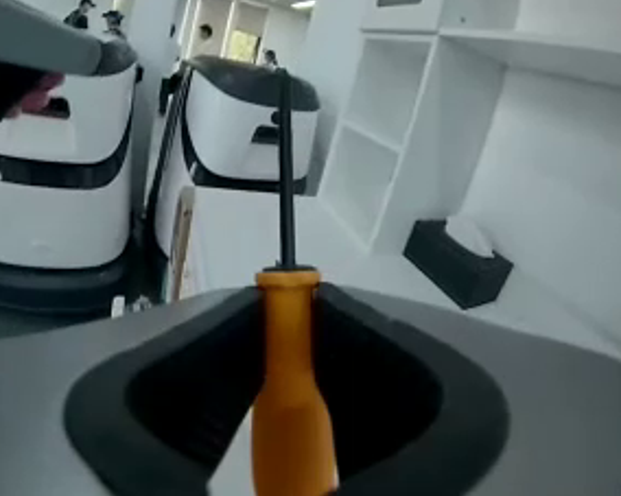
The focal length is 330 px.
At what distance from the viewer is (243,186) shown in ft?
3.954

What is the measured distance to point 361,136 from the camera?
889mm

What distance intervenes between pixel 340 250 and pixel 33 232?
1.036 meters

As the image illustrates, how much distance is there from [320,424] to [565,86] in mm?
744

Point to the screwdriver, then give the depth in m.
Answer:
(289, 396), 0.124 m

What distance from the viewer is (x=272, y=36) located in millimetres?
4762

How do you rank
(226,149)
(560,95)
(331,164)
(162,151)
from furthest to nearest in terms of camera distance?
1. (162,151)
2. (226,149)
3. (331,164)
4. (560,95)

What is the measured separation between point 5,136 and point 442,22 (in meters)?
1.251

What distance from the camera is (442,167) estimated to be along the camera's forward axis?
2.321 ft

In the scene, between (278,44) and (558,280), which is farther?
(278,44)

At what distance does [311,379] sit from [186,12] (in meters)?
5.973

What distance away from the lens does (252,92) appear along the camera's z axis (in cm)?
103.9

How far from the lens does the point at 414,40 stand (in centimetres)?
57.7

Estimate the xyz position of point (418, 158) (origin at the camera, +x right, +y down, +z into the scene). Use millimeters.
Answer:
(231, -179, 664)

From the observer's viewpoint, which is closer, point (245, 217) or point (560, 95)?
point (560, 95)

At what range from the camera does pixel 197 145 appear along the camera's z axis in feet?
3.679

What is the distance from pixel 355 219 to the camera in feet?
2.911

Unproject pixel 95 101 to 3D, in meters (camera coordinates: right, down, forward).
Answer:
(-0.685, -0.415, 0.840)
